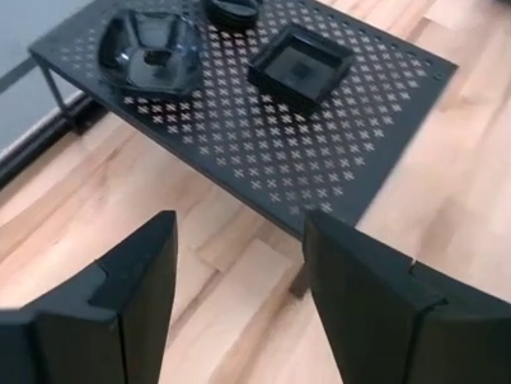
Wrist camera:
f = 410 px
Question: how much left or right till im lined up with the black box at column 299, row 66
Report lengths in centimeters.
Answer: 6.4 cm right to line up with the black box at column 299, row 66.

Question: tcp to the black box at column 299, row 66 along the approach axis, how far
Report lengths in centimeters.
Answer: 23.8 cm or so.

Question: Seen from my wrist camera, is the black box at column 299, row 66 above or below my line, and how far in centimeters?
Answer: A correction of 1.4 cm up.

